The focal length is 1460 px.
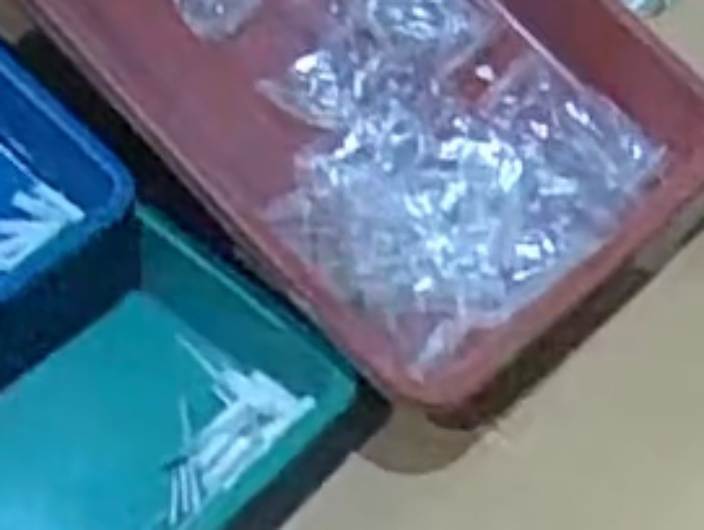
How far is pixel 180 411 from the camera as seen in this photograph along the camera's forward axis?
0.630 metres

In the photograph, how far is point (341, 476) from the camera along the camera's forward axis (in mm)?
613

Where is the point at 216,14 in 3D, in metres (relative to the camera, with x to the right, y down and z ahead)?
(-0.065, -0.121, 0.711)

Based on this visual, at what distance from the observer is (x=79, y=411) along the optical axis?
2.050 ft

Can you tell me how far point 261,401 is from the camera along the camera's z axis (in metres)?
0.628

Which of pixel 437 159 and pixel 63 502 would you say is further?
pixel 437 159

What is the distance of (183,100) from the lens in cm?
67.0

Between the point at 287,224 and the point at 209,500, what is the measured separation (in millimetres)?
132

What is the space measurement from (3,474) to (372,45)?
0.276 metres

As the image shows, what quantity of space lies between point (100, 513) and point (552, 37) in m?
0.356

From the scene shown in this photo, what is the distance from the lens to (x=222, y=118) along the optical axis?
0.676 metres

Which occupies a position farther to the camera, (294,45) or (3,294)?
(294,45)

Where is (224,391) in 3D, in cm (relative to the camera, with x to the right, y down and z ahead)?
(-5.4, 5.4, 63.6)

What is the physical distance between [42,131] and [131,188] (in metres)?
0.050

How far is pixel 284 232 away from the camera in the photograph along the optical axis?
2.163 feet

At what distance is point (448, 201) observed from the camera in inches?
27.40

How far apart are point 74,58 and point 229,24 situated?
9.9 centimetres

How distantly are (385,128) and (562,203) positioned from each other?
9.5 centimetres

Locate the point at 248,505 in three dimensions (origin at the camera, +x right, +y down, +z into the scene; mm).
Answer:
(-42, 97, 600)

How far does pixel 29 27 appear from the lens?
0.673m
